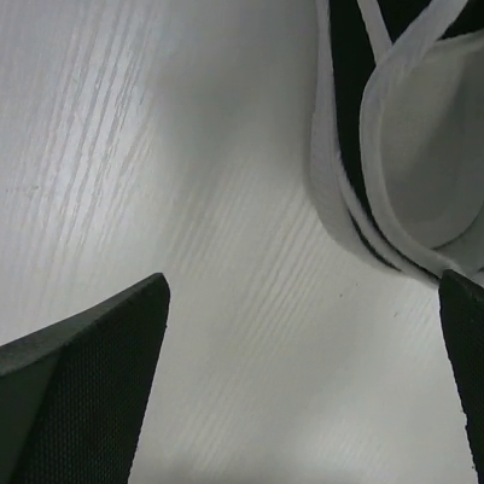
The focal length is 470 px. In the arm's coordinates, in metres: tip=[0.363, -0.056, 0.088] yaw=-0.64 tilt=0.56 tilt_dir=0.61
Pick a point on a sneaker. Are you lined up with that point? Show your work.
Sneaker: at (441, 69)
Going straight down, the gripper lands at: (270, 208)
Error right in the picture ≈ 0.058 m
Error up in the picture ≈ 0.062 m
Picture right, in the arm's axes = (cos(yaw), sin(yaw)) = (cos(-0.64), sin(-0.64)) = (0.802, -0.597)
Picture up, in the arm's axes = (-sin(yaw), cos(yaw)) = (0.597, 0.802)
Move = error right × picture right + error up × picture up = 0.058 × (0.802, -0.597) + 0.062 × (0.597, 0.802) = (0.084, 0.015) m
Goal = tip + move = (0.363, -0.056) + (0.084, 0.015) = (0.447, -0.041) m
Length of the move = √(0.084² + 0.015²) = 0.085 m
Lined up (within 0.02 m)? 0.085 ≥ 0.02, so no
